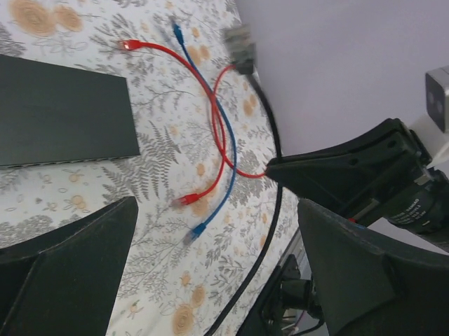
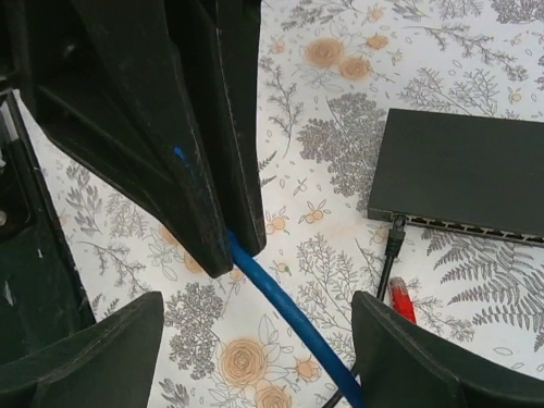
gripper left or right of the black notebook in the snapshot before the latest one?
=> Right.
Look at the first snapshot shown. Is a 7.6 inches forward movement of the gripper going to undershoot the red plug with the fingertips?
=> Nope.
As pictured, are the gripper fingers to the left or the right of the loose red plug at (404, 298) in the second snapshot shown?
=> Left.
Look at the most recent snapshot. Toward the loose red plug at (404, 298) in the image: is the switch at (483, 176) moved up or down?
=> Down.
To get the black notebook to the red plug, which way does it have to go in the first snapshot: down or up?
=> Down.
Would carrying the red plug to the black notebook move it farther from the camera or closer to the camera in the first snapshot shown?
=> Closer.
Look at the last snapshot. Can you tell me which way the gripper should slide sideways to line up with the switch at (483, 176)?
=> Right.
